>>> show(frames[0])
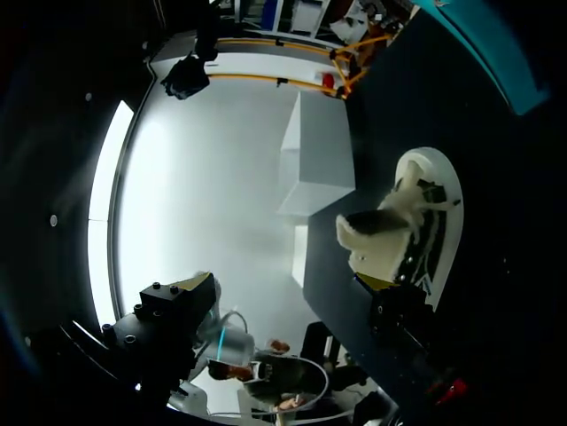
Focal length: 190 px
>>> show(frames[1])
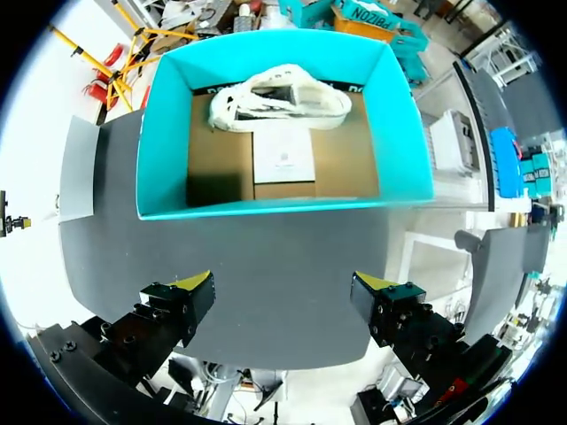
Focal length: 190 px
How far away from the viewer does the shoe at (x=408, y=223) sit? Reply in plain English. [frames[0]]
Estimated at 0.15 m.
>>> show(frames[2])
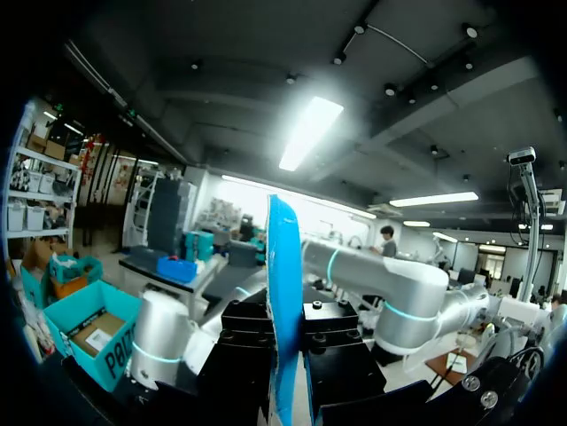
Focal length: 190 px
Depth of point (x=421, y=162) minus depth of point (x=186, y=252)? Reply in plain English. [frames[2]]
The gap is 0.75 m.
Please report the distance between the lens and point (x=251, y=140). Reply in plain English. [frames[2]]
That's 3.90 m.
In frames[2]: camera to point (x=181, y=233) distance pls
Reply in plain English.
Maybe 1.73 m.
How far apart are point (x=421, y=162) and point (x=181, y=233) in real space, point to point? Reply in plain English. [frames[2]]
3.70 m or so.
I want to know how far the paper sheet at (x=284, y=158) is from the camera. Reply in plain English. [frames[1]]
0.35 m, roughly.
